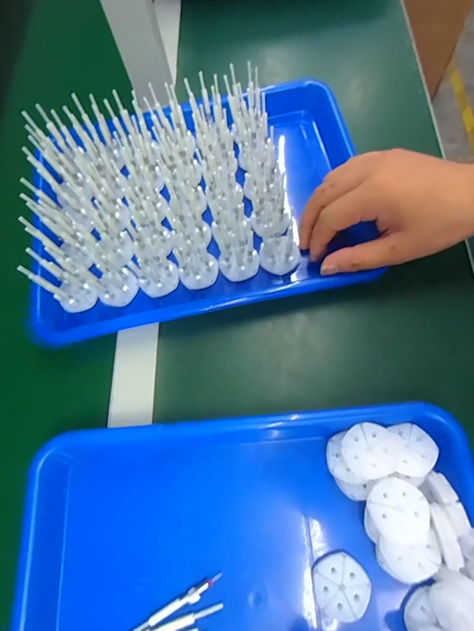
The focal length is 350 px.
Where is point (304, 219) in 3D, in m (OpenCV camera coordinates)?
(0.062, -0.088, 0.326)

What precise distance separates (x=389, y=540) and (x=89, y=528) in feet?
0.730

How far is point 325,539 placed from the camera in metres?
0.277

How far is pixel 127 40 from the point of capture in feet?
1.177

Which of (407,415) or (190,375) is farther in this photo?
(190,375)

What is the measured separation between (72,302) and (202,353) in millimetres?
130

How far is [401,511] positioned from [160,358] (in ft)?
0.728

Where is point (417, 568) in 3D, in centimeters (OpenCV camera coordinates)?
(11.9, 16.8, 23.5)

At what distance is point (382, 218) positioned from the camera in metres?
0.273

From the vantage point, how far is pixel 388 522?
0.237 m

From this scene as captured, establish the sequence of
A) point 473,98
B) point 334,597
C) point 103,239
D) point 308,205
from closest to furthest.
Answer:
1. point 334,597
2. point 308,205
3. point 103,239
4. point 473,98

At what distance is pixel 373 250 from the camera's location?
0.285 metres

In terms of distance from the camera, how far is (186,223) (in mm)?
358

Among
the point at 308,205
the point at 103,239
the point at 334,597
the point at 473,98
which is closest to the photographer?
the point at 334,597

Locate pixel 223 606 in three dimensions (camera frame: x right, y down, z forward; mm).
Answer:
(-10, 211, 256)

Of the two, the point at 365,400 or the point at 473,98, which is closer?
the point at 365,400

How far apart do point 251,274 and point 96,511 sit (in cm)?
23.8

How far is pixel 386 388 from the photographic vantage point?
312 mm

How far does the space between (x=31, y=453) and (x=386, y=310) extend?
2.141ft

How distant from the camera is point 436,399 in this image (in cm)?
29.8

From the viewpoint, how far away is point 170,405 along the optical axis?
0.317 m

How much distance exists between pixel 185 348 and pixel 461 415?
0.788 ft
